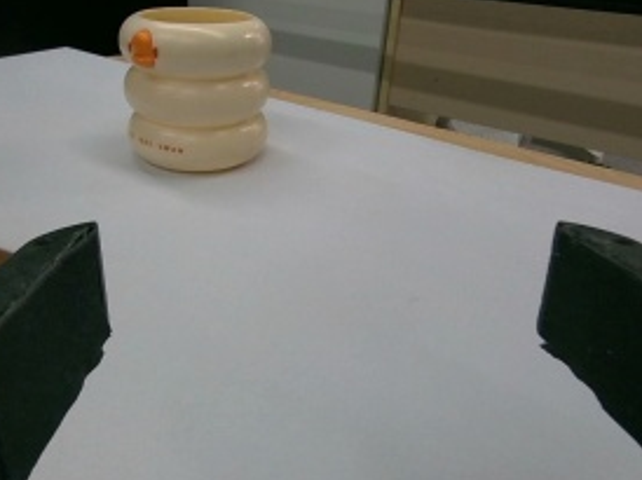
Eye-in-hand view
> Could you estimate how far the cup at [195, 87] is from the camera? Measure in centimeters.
32 centimeters
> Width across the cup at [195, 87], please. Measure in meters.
0.10 meters
